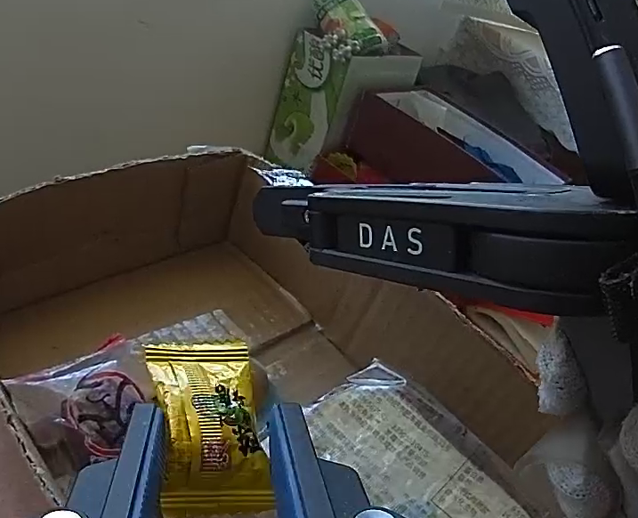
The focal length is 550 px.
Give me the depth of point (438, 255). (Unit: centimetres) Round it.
11 centimetres
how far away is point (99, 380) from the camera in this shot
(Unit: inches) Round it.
7 inches
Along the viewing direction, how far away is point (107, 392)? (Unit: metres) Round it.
0.17 metres
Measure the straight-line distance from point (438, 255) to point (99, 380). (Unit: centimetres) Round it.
13 centimetres
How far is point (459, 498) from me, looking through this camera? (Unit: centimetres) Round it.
18 centimetres
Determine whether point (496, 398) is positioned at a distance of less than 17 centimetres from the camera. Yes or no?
No
